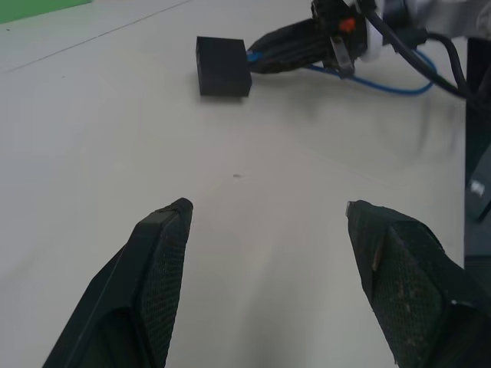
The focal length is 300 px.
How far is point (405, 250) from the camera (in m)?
0.067
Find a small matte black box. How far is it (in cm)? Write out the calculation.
Position in the image: (224, 74)
Edges: (197, 66), (248, 66)
Size in pixels = 248 − 197 = 51 px
True size ≈ 4.4 cm
Depth = focal length × true size ÷ size in pixels = 300 × 4.4 ÷ 51 = 25.9 cm
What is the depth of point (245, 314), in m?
0.151
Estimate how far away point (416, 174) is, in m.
0.261
